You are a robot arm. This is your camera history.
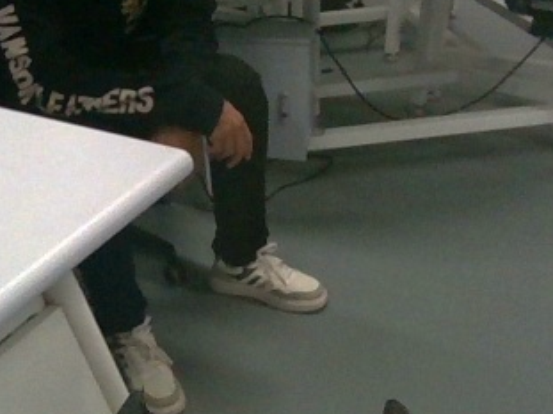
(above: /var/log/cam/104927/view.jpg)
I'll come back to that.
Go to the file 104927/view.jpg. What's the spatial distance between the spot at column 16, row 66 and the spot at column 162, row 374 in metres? 0.62
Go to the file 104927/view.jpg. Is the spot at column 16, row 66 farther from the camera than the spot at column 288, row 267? No
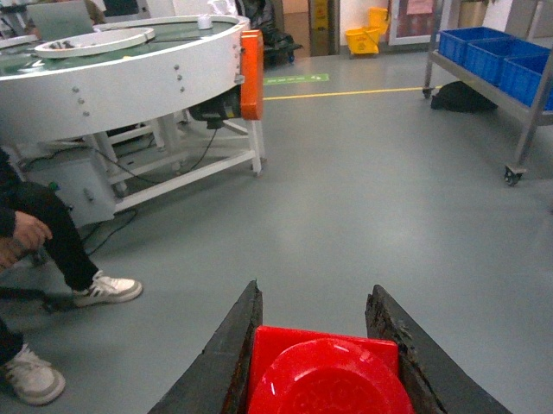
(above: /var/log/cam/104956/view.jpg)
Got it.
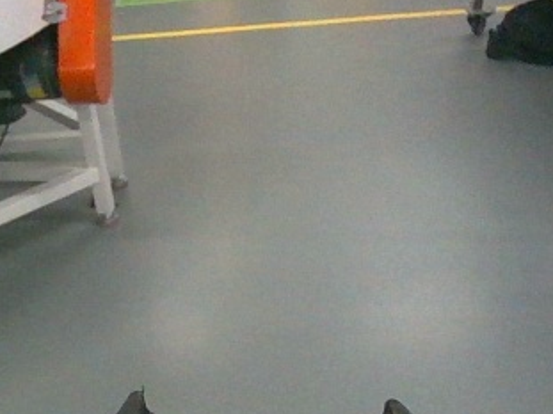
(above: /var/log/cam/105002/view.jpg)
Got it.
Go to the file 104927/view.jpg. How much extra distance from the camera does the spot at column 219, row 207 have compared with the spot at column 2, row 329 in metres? 1.01
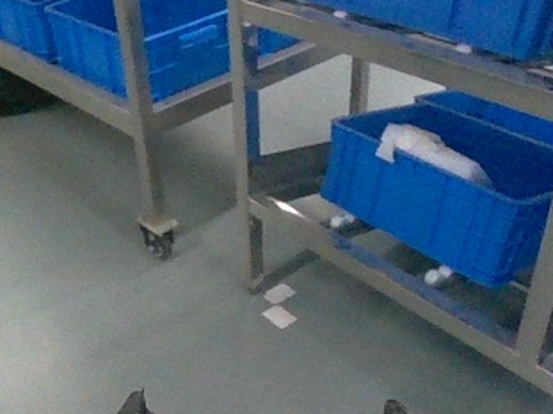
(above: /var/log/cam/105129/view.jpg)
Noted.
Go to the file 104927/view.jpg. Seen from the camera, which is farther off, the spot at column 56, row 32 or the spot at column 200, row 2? spot at column 200, row 2
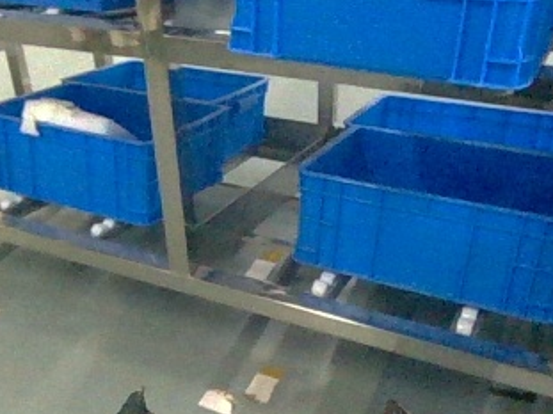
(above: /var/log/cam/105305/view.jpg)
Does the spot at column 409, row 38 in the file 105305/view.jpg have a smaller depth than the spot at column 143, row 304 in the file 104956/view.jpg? Yes
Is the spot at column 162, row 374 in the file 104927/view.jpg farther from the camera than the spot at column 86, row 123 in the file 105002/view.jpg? No
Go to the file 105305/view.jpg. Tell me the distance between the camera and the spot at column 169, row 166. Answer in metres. 1.07
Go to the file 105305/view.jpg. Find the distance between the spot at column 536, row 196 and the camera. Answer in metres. 1.31
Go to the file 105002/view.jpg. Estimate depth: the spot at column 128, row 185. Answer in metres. 2.11
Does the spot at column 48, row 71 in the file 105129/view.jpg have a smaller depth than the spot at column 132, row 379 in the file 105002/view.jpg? No
